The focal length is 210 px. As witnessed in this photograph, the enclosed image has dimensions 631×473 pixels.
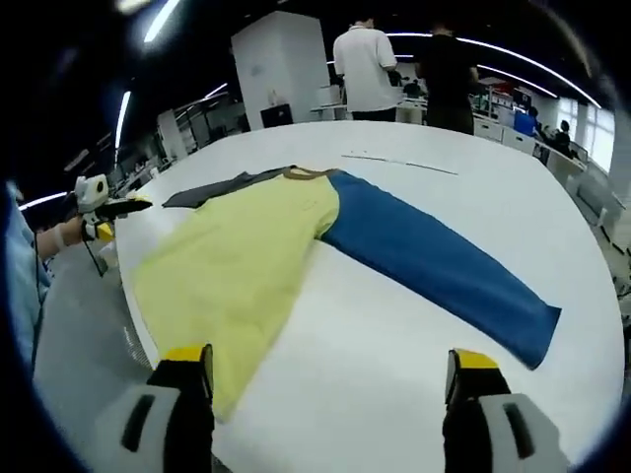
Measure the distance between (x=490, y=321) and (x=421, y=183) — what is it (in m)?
0.280

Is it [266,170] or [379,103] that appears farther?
[379,103]

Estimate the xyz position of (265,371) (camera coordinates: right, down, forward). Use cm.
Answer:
(-5.1, 10.0, 14.8)

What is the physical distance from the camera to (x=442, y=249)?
0.217 m

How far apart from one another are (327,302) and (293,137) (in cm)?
83.1

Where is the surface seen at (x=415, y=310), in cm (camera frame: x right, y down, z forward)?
(8.1, 5.4, 17.1)

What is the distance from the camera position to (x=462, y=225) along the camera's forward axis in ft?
0.804

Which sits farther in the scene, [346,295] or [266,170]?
[266,170]

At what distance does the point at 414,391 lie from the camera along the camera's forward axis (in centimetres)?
12.0

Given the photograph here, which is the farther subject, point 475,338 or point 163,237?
point 163,237

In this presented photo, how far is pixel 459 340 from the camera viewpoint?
140mm

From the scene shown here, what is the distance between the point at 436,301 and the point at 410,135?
69.1cm

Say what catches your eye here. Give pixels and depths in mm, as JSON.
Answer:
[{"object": "grey sleeve", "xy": [212, 187], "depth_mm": 493}, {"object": "blue sleeve", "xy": [433, 266], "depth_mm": 201}]

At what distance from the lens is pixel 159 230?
1.266 ft

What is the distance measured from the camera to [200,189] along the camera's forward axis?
0.508 metres

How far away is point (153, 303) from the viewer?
0.711 feet

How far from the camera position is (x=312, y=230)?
0.865 ft

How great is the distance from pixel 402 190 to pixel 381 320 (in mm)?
244
